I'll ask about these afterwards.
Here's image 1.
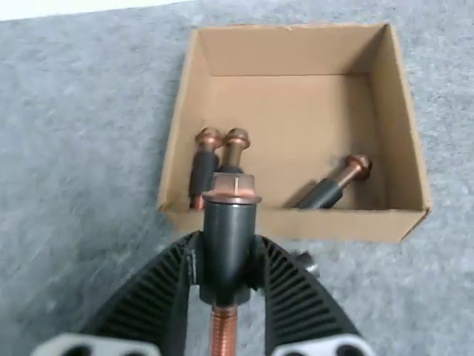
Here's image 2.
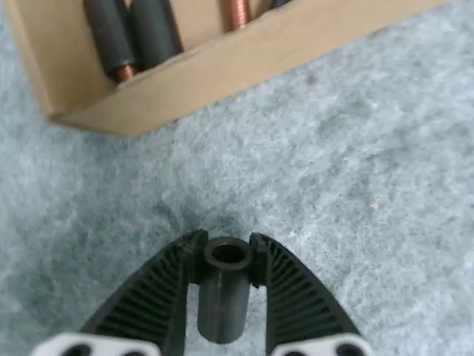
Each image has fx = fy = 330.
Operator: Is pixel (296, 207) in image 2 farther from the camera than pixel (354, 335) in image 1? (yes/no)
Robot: yes
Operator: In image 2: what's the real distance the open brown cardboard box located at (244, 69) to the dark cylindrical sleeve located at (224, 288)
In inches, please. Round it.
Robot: 3
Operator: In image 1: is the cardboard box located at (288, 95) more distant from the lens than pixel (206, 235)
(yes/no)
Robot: yes
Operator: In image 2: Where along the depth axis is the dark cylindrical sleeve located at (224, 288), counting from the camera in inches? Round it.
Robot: 4
